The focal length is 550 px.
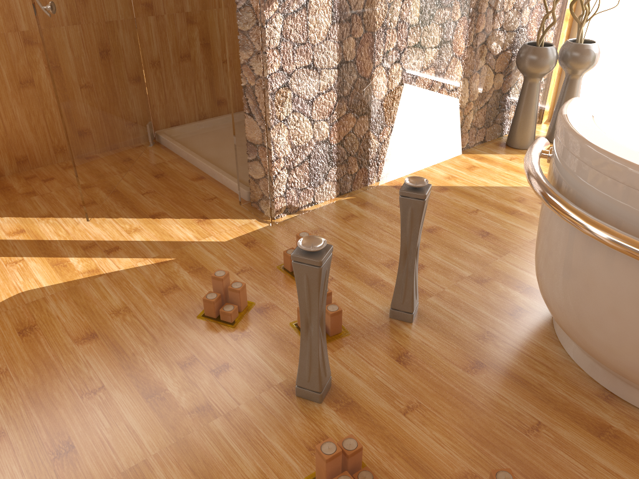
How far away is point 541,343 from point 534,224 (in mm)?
770

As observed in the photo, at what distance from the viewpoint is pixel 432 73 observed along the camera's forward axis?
2566mm

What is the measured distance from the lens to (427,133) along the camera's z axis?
2719 millimetres

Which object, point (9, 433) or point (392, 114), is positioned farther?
point (392, 114)

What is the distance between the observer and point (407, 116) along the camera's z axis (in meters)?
2.58

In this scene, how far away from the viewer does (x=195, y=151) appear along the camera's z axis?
2.99 meters

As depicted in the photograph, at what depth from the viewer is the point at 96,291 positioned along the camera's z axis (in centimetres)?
192

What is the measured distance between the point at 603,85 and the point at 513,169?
2.97 feet

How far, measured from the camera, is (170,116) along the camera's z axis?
318cm

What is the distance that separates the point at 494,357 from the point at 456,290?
0.33m

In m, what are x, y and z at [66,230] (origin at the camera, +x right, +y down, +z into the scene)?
(-1.05, -0.04, 2.29)

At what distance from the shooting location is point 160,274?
201 centimetres

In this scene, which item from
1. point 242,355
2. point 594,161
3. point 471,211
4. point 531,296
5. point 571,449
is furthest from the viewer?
point 471,211

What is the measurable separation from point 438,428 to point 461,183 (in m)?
1.51

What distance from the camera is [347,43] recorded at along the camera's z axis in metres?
2.18

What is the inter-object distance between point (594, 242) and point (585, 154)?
0.20 meters

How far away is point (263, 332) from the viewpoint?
1735 mm

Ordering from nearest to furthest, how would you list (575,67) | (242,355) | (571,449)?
(571,449)
(242,355)
(575,67)

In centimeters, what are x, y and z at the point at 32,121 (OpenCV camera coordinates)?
(-142, -58, 273)

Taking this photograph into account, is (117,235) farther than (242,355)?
Yes

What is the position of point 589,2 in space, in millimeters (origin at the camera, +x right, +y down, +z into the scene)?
(1358, -1192, 2785)

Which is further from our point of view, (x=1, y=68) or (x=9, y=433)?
(x=1, y=68)

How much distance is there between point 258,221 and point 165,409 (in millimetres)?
1032
